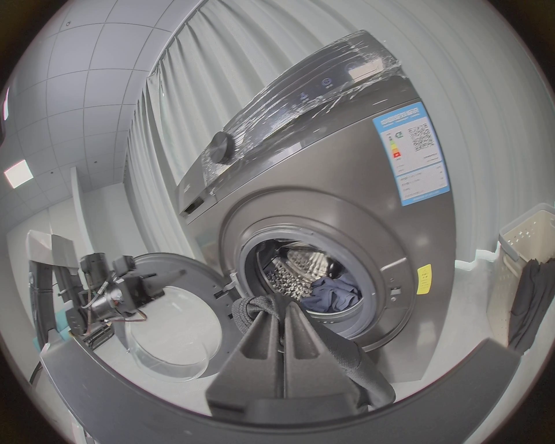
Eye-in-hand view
Question: Check if the point at 408,151 is closer to camera than the point at 209,180.
Answer: yes

Question: Compared with the point at 373,162, is the point at 224,92 closer to the camera?
Answer: no

Question: checking depth order, the point at 375,104 or the point at 190,180 nearer the camera?
Answer: point at 375,104

Question: the camera and the point at 286,115 less than 10 inches apart?
Answer: yes

